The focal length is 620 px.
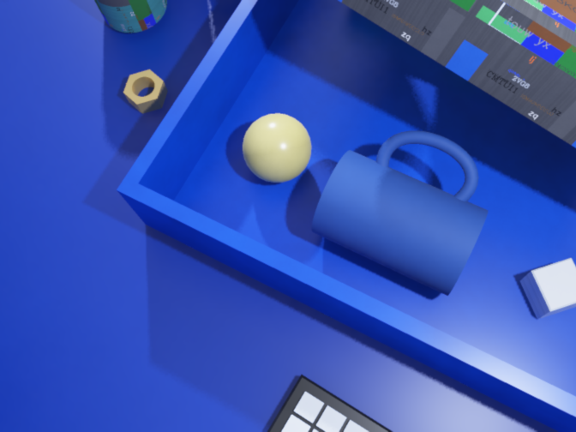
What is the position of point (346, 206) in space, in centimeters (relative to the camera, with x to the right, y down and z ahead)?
(4.3, -0.7, 44.8)

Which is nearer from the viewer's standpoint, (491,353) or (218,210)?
(491,353)

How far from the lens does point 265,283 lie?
1.634 feet

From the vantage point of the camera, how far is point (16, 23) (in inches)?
24.17

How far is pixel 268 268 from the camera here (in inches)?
17.37

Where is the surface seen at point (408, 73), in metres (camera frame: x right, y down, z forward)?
(0.110, -0.130, 0.560)

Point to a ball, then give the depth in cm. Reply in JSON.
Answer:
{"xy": [277, 147], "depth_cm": 48.3}

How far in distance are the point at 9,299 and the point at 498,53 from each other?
420mm

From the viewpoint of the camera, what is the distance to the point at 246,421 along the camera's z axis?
46.7 centimetres

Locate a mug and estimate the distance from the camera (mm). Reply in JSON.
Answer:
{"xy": [403, 213], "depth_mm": 439}

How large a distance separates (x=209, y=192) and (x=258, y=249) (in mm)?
116

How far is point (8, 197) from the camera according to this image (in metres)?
0.547

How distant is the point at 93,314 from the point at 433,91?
1.147ft

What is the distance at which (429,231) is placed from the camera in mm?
434

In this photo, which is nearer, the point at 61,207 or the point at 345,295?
the point at 345,295

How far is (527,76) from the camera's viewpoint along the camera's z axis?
37.9 cm

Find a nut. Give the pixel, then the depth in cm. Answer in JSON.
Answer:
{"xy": [142, 83], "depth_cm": 57.0}

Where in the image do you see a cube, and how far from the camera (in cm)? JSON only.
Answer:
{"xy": [555, 288], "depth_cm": 45.1}

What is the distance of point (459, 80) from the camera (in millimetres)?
554

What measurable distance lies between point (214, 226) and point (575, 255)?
0.288 metres

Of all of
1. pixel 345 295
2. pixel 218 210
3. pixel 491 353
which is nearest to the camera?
pixel 345 295
